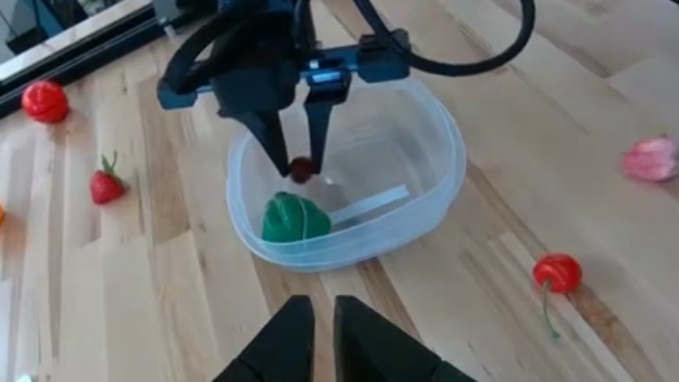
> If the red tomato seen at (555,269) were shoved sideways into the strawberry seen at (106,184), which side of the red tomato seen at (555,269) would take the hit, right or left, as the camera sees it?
left
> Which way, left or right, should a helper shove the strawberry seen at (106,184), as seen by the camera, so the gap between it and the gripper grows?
left
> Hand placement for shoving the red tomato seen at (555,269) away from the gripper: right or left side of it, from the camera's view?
left
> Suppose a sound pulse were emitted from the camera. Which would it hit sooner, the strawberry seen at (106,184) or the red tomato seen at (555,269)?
the red tomato
